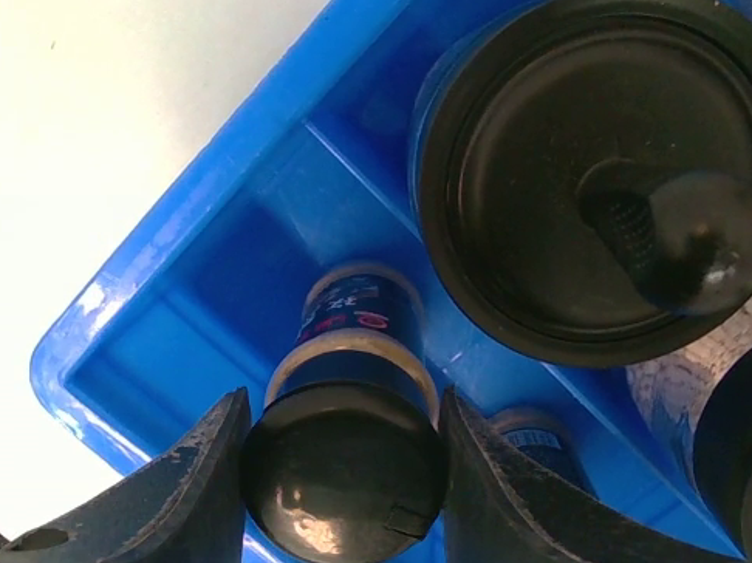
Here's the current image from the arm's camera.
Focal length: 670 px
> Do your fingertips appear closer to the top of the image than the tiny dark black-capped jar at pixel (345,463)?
yes
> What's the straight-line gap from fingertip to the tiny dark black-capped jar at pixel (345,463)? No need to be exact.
3 cm
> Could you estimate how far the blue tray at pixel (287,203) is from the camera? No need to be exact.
22 cm
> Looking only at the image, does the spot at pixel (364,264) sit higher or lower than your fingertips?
higher
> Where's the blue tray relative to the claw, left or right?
left
